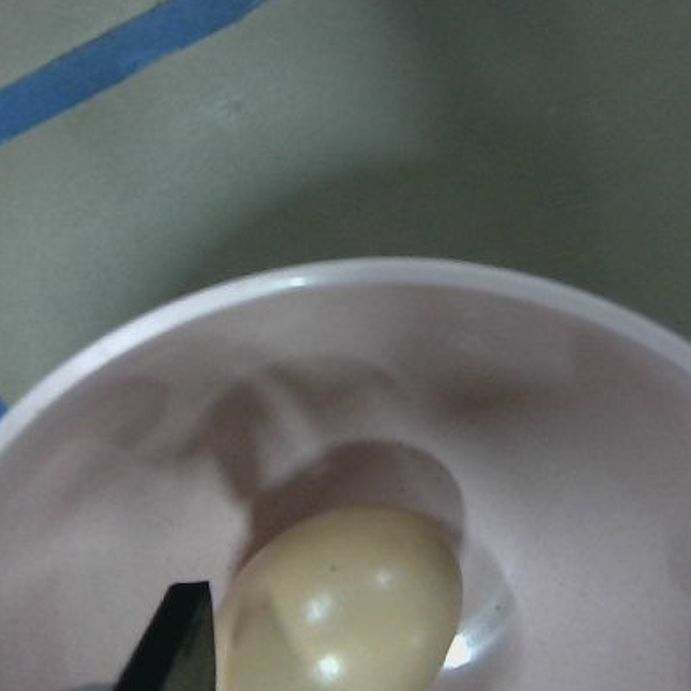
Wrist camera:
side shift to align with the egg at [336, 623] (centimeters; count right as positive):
-2
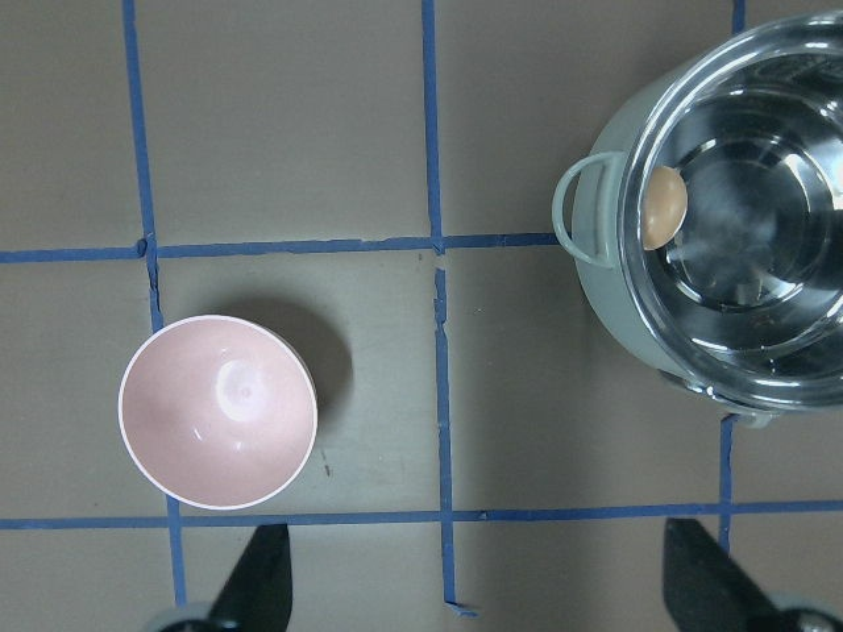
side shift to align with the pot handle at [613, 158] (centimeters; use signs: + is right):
+10
